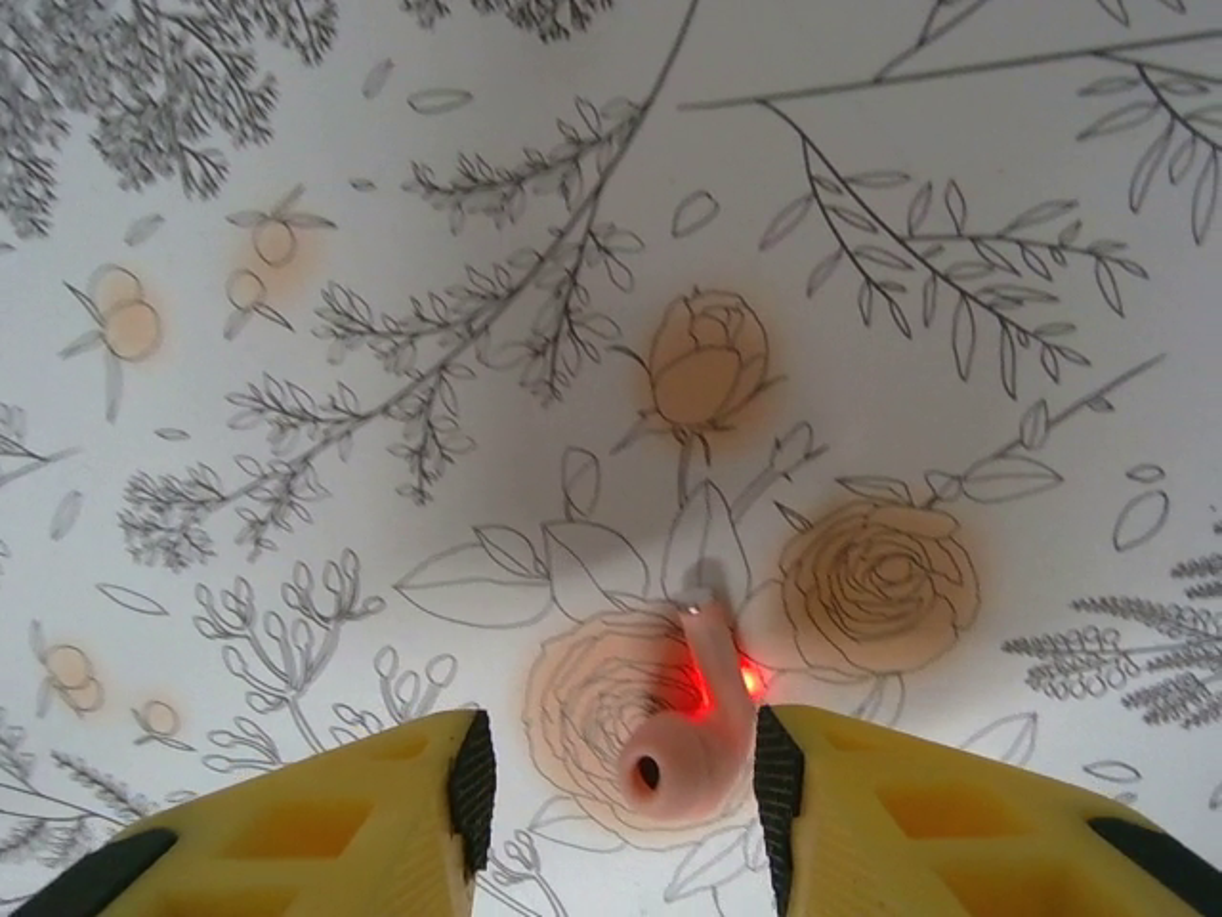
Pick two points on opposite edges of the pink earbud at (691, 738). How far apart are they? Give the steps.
Real size ~ 3.0 cm
Opposite edges: (662, 818), (731, 632)
Size in pixels = sqrt((731 - 662)**2 + (818 - 632)**2) = 198 px
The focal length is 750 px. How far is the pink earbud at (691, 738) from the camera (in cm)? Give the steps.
Depth = focal length * real size / size in pixels = 750 * 3.0 / 198 = 11.4 cm
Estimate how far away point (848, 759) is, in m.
0.07
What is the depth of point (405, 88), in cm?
10.3
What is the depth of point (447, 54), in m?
0.10
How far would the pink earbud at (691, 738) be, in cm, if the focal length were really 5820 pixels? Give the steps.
Depth = focal length * real size / size in pixels = 5820 * 3.0 / 198 = 88.2 cm
